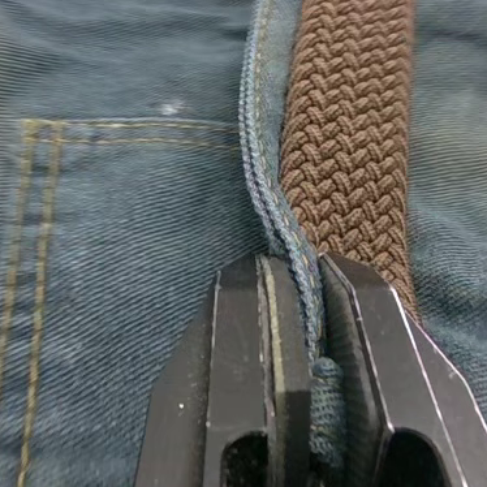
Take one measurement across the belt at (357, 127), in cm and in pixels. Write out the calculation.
Actual span: about 2.7 cm
Opposite edges: (284, 128), (407, 127)
Span in pixels = sqrt((407 - 284)^2 + (128 - 127)^2) = 123 px
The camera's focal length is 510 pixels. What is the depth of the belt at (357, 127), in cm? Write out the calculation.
Depth = focal length * actual span / span in pixels = 510 * 2.7 / 123 = 11.2 cm
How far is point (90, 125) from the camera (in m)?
0.119
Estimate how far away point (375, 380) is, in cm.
6.0
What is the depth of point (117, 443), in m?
0.084
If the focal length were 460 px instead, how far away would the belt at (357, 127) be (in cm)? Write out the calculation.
Depth = focal length * actual span / span in pixels = 460 * 2.7 / 123 = 10.1 cm
